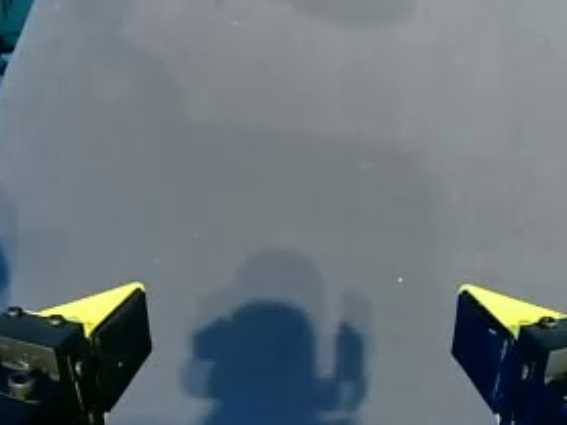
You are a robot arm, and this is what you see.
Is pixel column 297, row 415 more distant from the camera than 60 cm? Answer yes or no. no
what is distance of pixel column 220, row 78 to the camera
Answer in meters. 0.358 m
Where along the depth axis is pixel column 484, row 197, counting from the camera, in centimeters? 33.9 cm
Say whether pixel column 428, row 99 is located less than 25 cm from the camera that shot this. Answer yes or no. no
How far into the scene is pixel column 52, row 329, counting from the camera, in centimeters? 8.0 cm
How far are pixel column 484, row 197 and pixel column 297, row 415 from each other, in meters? 0.235 m
